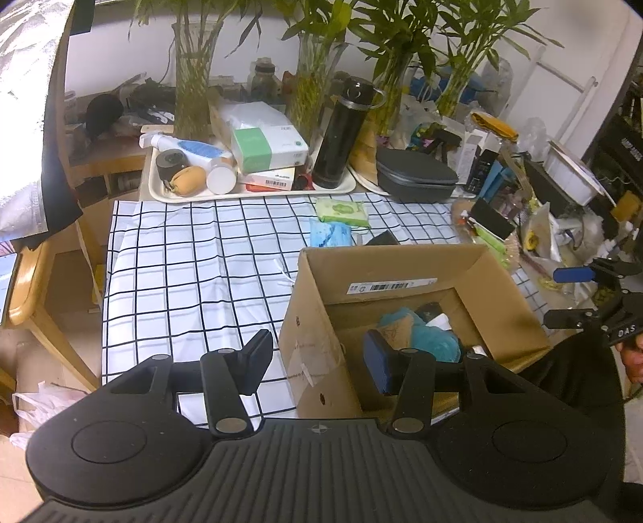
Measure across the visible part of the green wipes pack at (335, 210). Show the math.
True size ≈ 10.4 cm
Edge pixels: (315, 208), (367, 215)
Apparent size = √((367 − 315)² + (215 − 208)²) = 52 px
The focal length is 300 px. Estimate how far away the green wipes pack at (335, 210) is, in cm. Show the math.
Distance = focal length × true size / apparent size = 300 × 10.4 / 52 = 60.0 cm
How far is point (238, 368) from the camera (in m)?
0.101
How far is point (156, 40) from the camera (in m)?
0.705
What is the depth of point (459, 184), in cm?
80.9
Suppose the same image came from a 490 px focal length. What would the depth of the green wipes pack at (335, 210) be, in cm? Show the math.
Distance = focal length × true size / apparent size = 490 × 10.4 / 52 = 98.0 cm
